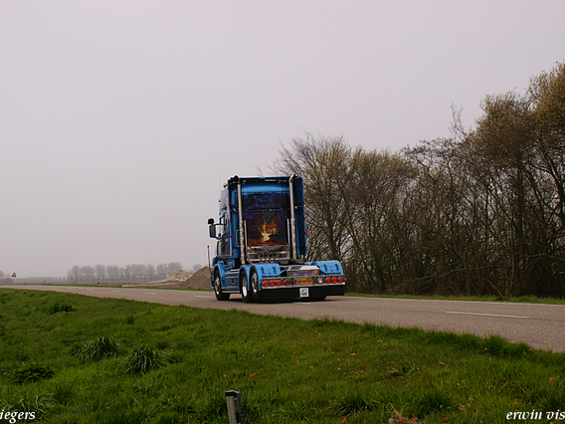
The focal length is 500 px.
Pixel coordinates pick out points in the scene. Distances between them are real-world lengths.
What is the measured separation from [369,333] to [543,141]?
1606 centimetres

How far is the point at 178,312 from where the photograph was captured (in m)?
12.9

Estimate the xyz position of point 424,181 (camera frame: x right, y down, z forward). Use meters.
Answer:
(7.38, -1.58, 26.39)

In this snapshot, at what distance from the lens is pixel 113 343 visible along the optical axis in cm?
743

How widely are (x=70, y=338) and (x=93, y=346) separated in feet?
7.00

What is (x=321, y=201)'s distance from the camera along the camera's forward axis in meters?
32.0

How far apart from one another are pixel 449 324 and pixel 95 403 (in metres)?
6.15

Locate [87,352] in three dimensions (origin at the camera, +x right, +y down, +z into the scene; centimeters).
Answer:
(-286, 206, 729)

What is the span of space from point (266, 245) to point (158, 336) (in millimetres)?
9866

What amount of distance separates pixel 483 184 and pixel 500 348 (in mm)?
18506

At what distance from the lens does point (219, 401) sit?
4245 millimetres

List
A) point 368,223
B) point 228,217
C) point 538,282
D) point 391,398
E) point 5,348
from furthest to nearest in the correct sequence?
1. point 368,223
2. point 538,282
3. point 228,217
4. point 5,348
5. point 391,398

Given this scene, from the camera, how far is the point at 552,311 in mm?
10816

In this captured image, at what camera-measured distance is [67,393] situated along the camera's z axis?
514cm

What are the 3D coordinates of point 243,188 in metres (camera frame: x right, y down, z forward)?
(-1.44, -0.85, 18.38)

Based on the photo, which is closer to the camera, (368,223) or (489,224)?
(489,224)

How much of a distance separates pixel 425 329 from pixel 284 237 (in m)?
11.0

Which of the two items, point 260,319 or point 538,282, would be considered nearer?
point 260,319

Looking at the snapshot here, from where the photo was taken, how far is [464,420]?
3.51 m

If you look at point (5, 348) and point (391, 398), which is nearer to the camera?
point (391, 398)

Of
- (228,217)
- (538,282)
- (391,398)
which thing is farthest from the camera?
(538,282)

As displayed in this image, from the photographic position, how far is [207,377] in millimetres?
5473

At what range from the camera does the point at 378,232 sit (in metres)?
29.5
